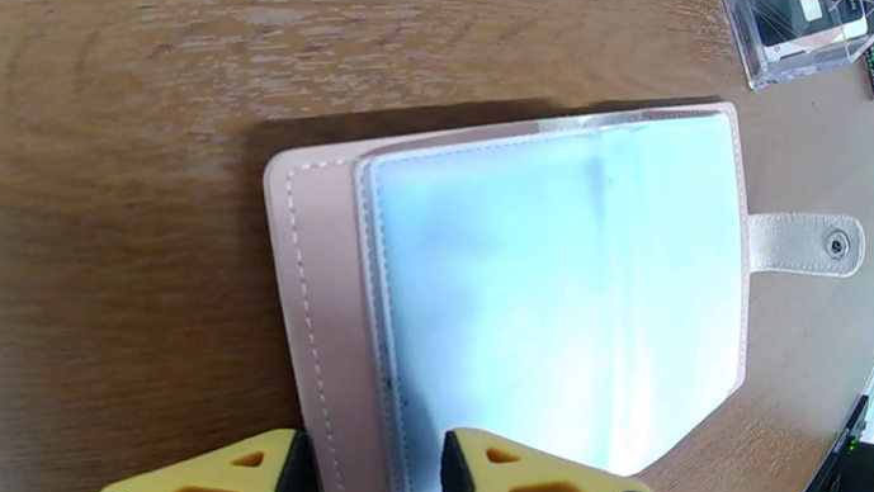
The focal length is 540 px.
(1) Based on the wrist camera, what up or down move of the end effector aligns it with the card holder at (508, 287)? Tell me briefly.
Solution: 0.020 m up in the tool frame.
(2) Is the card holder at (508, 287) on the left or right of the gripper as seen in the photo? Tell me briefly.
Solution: The card holder at (508, 287)? right.
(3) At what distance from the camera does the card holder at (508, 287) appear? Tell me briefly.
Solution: I'd say 0.100 m.
